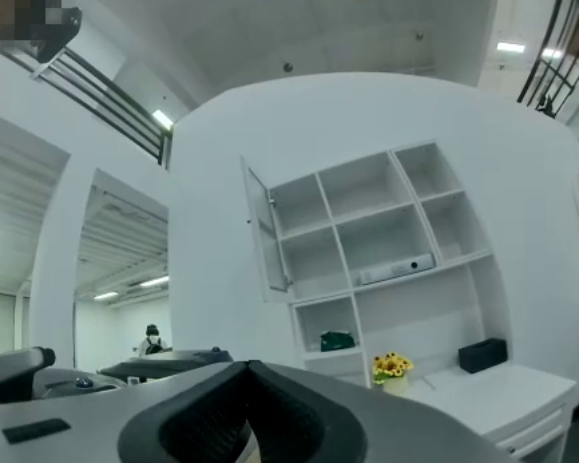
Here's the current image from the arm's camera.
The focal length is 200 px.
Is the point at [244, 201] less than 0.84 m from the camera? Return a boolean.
False

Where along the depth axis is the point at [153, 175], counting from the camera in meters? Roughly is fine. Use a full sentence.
The distance from the camera to the point at [153, 175] comes out to 1.6 m.

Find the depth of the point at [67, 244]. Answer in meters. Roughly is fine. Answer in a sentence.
The estimated depth of the point at [67, 244] from the camera is 0.7 m.

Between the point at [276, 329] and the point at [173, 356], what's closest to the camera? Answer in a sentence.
Between the point at [276, 329] and the point at [173, 356], the one that comes first in depth is the point at [173, 356].

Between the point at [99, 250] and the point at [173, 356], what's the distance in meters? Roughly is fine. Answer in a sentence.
As the crow flies, the point at [99, 250] to the point at [173, 356] is 2.9 m.

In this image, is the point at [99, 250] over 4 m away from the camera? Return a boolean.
False

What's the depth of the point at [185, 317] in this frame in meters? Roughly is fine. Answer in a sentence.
Seen from the camera, the point at [185, 317] lies at a depth of 1.3 m.

